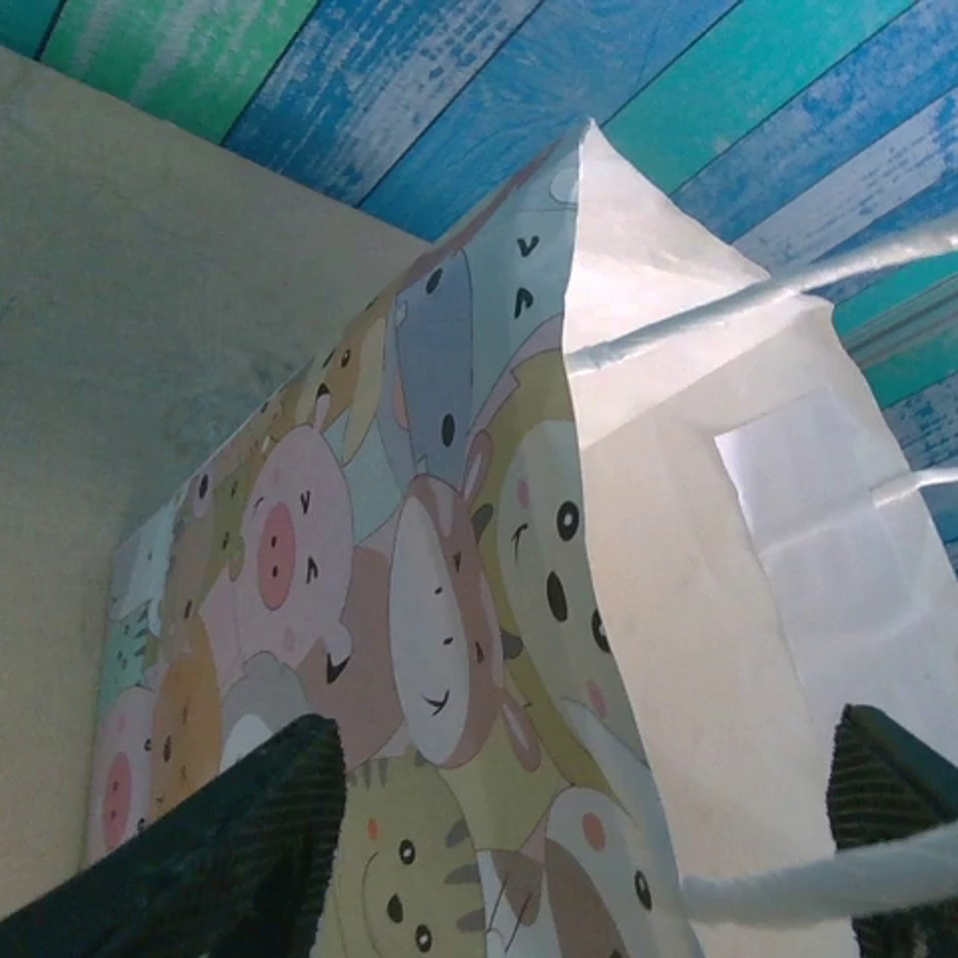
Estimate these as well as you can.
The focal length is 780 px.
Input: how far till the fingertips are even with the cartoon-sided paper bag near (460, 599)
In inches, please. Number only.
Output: 1.7
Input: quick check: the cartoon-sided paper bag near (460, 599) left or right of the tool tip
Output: left
